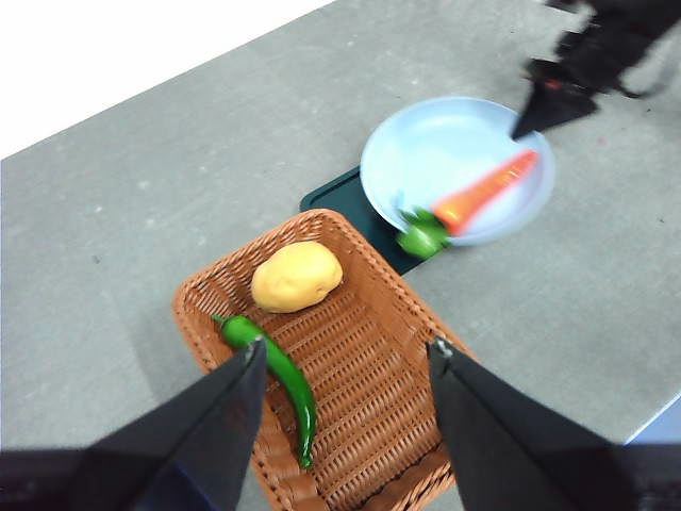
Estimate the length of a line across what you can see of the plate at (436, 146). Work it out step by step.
Real span: about 23.2 cm
Opposite edges: (366, 143), (549, 194)
Span in pixels = sqrt((549 - 366)^2 + (194 - 143)^2) = 190 px
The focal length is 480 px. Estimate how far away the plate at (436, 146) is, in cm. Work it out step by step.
Depth = focal length * real span / span in pixels = 480 * 23.2 / 190 = 58.6 cm
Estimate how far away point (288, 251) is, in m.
0.482
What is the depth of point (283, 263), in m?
0.474
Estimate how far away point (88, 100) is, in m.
0.738
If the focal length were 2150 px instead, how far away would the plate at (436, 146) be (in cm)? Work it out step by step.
Depth = focal length * real span / span in pixels = 2150 * 23.2 / 190 = 262.5 cm
